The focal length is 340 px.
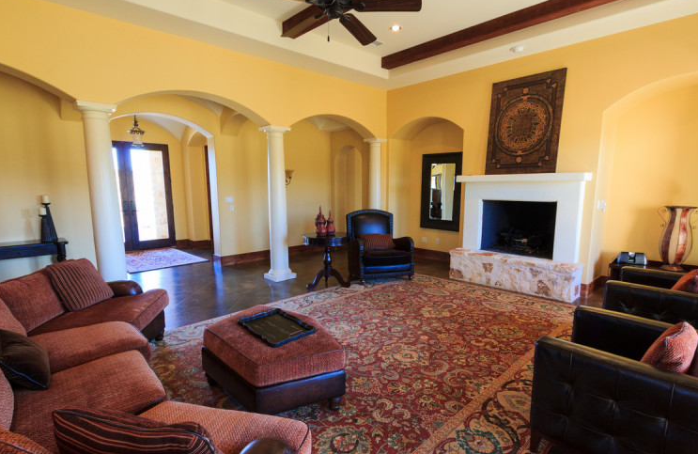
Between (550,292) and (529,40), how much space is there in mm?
3407

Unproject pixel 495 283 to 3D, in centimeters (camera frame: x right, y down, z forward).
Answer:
(220, 85, 516)

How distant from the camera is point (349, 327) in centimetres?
370

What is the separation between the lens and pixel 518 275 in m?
4.91

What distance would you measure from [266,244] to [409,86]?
14.6 feet

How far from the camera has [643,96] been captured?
179 inches

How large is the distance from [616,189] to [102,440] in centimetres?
654

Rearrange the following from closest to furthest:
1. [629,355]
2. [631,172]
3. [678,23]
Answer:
[629,355] < [678,23] < [631,172]

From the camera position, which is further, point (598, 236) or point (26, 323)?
point (598, 236)

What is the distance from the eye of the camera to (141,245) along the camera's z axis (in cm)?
823

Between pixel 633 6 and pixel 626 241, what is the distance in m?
3.17

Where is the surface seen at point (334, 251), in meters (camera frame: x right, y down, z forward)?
(-0.36, 0.63, 8.62)

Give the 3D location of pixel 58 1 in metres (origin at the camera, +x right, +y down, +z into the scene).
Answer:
(-2.94, -2.27, 3.44)

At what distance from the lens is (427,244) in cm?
739

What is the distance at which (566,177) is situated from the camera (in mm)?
4607

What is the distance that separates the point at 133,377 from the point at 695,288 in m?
3.95

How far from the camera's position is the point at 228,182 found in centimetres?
697

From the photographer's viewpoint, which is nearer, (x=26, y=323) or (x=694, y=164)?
(x=26, y=323)

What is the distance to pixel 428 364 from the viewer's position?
9.67 feet

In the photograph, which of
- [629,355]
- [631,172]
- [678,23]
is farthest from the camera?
[631,172]

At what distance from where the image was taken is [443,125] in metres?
6.92

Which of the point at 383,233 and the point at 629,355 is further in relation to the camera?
the point at 383,233

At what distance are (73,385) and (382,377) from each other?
2027 mm
